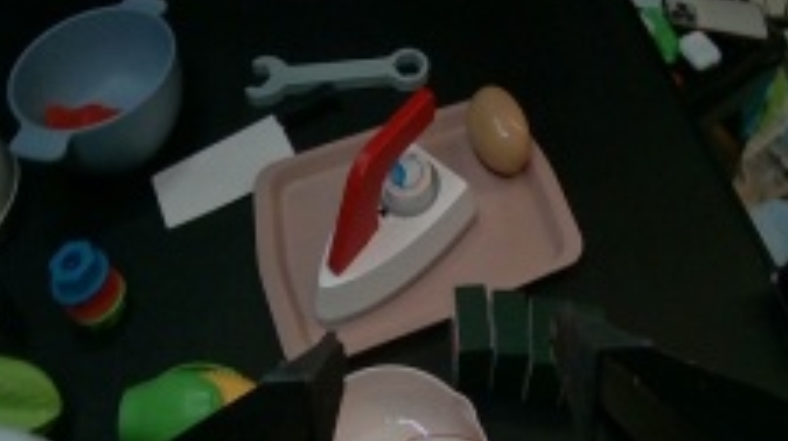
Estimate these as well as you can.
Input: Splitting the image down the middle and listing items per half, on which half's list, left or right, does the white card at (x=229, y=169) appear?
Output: left
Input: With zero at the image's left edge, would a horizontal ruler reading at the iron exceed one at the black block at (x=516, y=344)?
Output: no
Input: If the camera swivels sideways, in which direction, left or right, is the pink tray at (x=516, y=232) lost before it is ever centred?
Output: left
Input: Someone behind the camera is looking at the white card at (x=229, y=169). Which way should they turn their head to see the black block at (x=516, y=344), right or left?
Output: right
